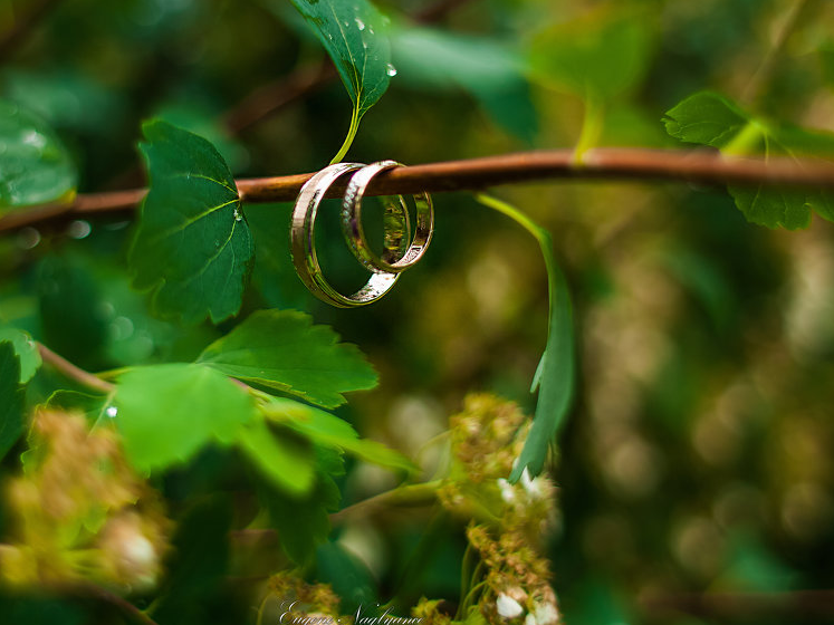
The pair of rings at x=355, y=236 sits 13cm from the camera.
From the viewpoint of this photo, the silver ring at x=307, y=243 is 12cm away.
In this image, the depth of the green leaf at x=553, y=353 is roughly 14cm.
Out of the spot at x=47, y=506 and the spot at x=211, y=212, closest to the camera is the spot at x=47, y=506.
In this image, the depth of the dark green leaf at x=333, y=18 is roughly 14cm.
The segment joining the silver ring at x=307, y=243 and the dark green leaf at x=333, y=18 has a length of 4cm.
Between the spot at x=491, y=459 and the spot at x=187, y=288, the one lying at greater depth is the spot at x=491, y=459.
